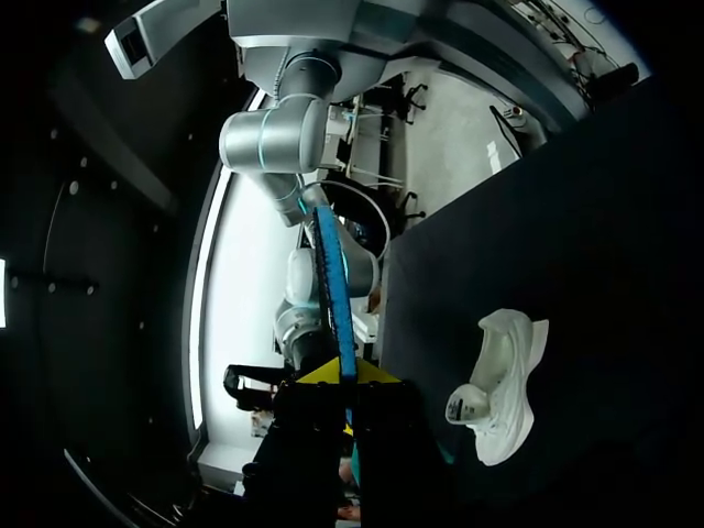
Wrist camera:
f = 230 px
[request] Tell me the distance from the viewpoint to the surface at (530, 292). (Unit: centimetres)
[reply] approximately 31.2 cm
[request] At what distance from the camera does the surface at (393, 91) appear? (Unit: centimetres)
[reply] approximately 270.1 cm
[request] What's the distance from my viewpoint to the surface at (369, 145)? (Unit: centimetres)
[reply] approximately 364.2 cm
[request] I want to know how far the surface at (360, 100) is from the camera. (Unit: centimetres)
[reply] approximately 310.6 cm
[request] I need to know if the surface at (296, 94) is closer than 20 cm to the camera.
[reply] no
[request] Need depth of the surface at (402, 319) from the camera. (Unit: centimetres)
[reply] approximately 81.7 cm
